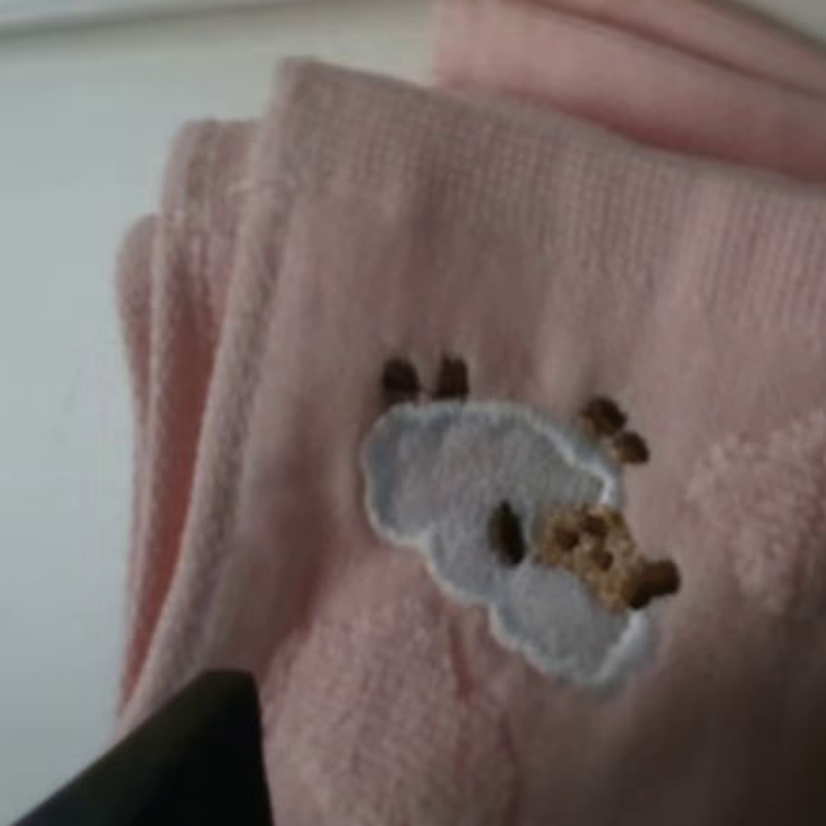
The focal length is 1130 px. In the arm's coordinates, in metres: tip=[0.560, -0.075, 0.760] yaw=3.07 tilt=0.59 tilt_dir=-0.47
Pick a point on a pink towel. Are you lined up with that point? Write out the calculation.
Pink towel: pixel (740, 338)
Going straight down, the gripper lands at: (630, 683)
Error right in the picture ≈ 0.009 m
Error up in the picture ≈ 0.039 m
Picture right, in the arm's axes = (cos(yaw), sin(yaw)) = (cos(3.07), sin(3.07)) = (-0.997, 0.072)
Picture up, in the arm's axes = (-sin(yaw), cos(yaw)) = (-0.072, -0.997)
Move = error right · picture right + error up · picture up = 0.009 · (-0.997, 0.072) + 0.039 · (-0.072, -0.997) = (-0.012, -0.038) m
New position = tip + move = (0.560, -0.075) + (-0.012, -0.038) = (0.548, -0.113) m
Distance to move = √((-0.012)² + (-0.038)²) = 0.040 m
Lined up (within 0.02 m)? 0.040 ≥ 0.02, so no
